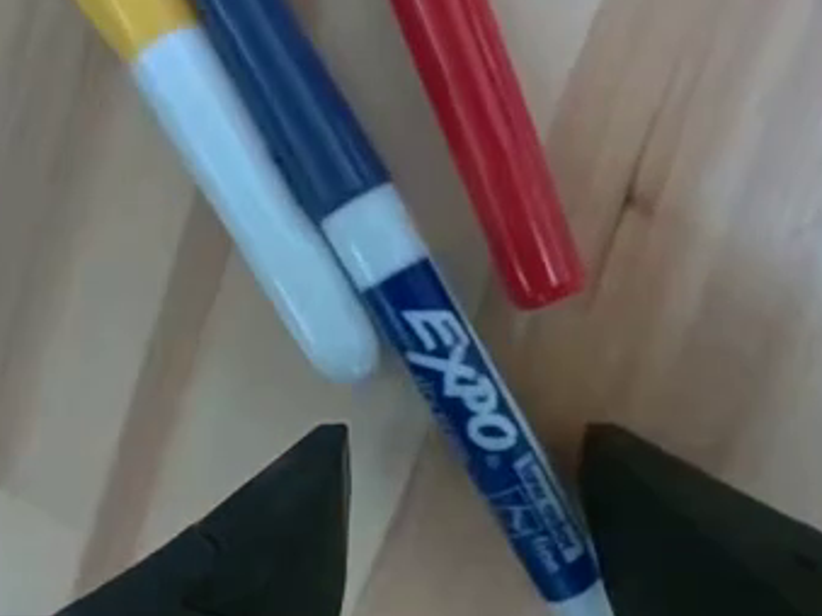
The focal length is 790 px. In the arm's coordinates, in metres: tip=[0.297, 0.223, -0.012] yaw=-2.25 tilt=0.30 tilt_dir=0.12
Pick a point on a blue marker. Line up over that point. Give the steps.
Blue marker: pixel (391, 260)
Where the gripper would land: (467, 447)
Offset right in the image ~ -0.009 m
Offset up in the image ~ 0.027 m
Image right, in the arm's axes = (cos(yaw), sin(yaw)) = (cos(-2.25), sin(-2.25)) = (-0.628, -0.778)
Image up, in the arm's axes = (-sin(yaw), cos(yaw)) = (0.778, -0.628)
Move = offset right * image right + offset up * image up = -0.009 * (-0.628, -0.778) + 0.027 * (0.778, -0.628) = (0.027, -0.010) m
Target = tip + move = (0.297, 0.223) + (0.027, -0.010) = (0.324, 0.213) m
Distance to move = sqrt(0.027**2 + (-0.010)**2) = 0.029 m
Lined up to begin with (within 0.02 m)? 0.029 >= 0.02, so no
